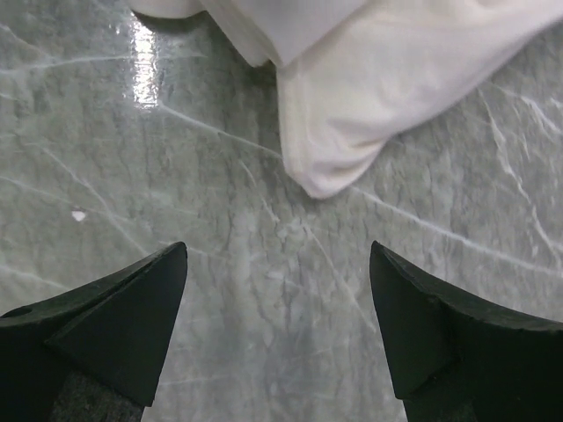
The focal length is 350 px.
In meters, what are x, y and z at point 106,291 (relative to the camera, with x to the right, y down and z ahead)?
(-0.049, 0.022, 0.092)

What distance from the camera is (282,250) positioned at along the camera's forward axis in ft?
0.745

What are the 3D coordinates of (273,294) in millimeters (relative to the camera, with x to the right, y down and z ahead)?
(-10, 56, 230)

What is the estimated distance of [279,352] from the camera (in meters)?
0.236

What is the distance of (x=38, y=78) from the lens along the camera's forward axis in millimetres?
193

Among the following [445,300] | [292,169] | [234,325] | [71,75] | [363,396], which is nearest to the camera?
[445,300]

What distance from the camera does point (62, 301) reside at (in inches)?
3.34

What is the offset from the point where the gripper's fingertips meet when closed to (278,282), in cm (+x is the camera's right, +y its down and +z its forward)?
(-0.1, 3.0, 8.0)

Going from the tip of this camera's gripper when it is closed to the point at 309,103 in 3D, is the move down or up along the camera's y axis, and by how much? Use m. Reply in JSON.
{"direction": "up", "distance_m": 0.070}

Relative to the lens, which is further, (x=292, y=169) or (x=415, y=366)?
(x=292, y=169)

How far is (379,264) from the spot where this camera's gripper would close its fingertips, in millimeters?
44

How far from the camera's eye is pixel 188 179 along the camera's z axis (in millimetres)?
213

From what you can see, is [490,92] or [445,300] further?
[490,92]

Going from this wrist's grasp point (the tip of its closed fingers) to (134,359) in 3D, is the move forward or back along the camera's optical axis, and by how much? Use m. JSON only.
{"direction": "back", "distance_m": 0.049}

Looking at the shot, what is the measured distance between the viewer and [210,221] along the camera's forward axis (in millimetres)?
218

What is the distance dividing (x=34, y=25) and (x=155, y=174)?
0.337ft

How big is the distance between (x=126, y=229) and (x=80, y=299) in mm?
135

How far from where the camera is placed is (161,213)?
0.701ft

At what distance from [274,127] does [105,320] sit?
158mm

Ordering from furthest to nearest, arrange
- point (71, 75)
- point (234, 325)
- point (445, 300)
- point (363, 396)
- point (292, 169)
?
point (363, 396) > point (234, 325) > point (71, 75) > point (292, 169) > point (445, 300)

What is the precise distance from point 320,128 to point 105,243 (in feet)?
0.484

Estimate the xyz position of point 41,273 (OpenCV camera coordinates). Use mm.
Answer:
(-150, 39, 208)

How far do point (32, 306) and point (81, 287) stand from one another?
13mm

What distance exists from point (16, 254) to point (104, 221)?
0.055m

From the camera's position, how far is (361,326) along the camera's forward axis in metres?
0.242

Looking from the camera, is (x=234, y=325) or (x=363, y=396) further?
(x=363, y=396)

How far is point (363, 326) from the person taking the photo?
24.2 cm
